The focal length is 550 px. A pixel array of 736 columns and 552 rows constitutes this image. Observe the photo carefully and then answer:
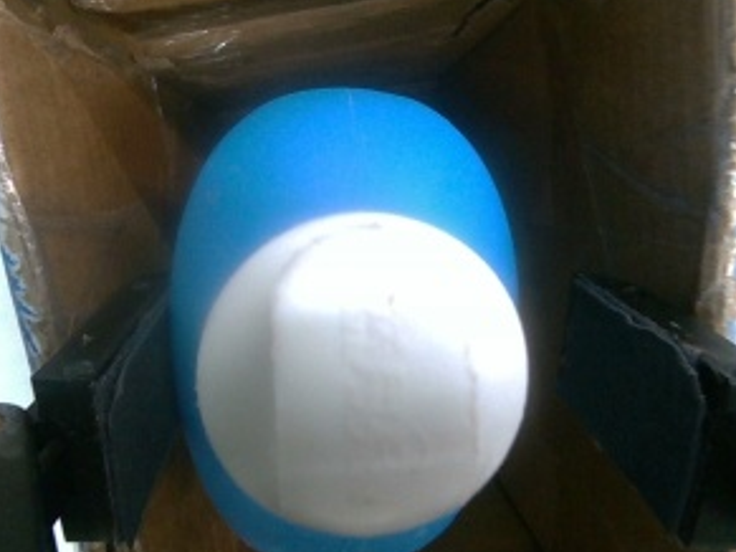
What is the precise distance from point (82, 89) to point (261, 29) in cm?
5.0

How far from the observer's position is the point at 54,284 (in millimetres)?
65

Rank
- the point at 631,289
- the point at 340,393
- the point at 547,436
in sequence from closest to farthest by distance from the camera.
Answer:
the point at 340,393 < the point at 631,289 < the point at 547,436

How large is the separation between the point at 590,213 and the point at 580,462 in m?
0.053

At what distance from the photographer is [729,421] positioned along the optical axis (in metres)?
0.067

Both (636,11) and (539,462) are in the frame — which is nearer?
(636,11)

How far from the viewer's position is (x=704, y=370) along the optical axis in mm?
69

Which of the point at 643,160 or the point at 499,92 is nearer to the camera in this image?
the point at 643,160

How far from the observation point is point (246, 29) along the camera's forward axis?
12.6 cm

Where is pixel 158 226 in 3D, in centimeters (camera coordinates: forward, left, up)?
(10.9, 4.3, 1.0)

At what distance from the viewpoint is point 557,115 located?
0.122m

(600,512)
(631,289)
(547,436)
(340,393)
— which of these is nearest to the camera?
(340,393)

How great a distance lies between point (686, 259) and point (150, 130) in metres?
0.111

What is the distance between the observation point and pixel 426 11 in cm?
13.1

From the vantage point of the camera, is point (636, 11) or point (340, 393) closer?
point (340, 393)

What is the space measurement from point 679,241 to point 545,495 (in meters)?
0.091

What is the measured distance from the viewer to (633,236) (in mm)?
88

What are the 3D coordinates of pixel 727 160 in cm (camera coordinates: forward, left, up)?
(8.1, -5.0, 1.6)

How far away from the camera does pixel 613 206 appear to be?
0.107m

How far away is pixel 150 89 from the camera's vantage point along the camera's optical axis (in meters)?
0.129

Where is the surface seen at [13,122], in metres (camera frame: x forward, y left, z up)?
(0.071, 0.048, 0.021)

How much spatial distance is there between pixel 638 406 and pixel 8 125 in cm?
9.4

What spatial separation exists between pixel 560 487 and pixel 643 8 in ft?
0.364
